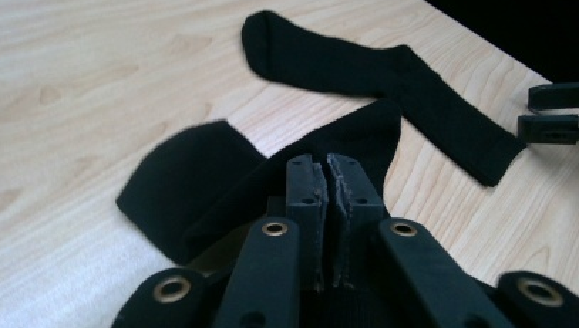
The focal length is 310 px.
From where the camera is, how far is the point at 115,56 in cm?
22.6

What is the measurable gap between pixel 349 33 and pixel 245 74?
135mm

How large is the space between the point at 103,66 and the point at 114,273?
0.150 m

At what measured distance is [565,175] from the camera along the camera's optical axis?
0.849ft

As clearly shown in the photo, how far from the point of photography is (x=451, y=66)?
0.322 metres

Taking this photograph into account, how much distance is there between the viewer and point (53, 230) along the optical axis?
0.495ft

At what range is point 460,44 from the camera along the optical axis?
35.4 cm

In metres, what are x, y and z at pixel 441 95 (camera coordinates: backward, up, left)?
(-0.282, 0.063, -0.140)

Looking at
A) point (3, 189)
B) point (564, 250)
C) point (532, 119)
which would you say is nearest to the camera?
point (3, 189)

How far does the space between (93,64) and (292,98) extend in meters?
0.144

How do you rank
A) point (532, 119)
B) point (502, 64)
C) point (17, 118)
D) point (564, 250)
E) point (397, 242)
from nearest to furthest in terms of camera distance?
point (397, 242) → point (17, 118) → point (564, 250) → point (532, 119) → point (502, 64)

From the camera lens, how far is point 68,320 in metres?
0.132

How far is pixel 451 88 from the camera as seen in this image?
290mm

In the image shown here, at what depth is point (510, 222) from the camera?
21.6 centimetres

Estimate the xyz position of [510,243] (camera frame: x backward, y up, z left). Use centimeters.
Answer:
(-20.5, -5.4, -14.8)

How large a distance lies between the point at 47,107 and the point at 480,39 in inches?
17.35

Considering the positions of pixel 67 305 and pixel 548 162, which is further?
pixel 548 162

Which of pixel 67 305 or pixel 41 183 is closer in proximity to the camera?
pixel 67 305

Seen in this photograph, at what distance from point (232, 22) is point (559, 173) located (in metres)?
0.314

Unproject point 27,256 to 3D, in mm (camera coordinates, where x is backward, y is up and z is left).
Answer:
(-142, -43, 121)

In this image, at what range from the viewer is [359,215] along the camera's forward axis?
7.7 cm

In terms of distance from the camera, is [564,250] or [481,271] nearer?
[481,271]

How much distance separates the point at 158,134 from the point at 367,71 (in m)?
0.183
